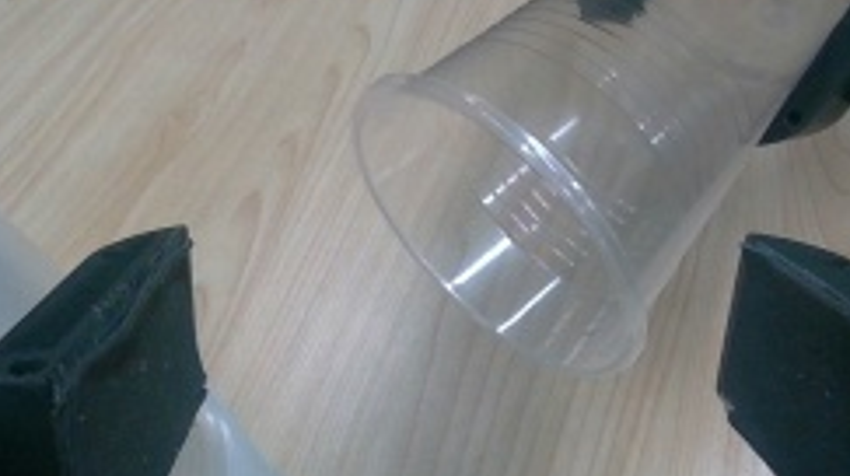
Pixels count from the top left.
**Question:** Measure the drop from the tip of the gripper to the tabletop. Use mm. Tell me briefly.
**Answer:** I'd estimate 136 mm.

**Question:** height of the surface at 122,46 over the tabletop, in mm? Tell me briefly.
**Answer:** It's 0 mm up.

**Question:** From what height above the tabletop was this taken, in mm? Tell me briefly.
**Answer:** It's 229 mm up.

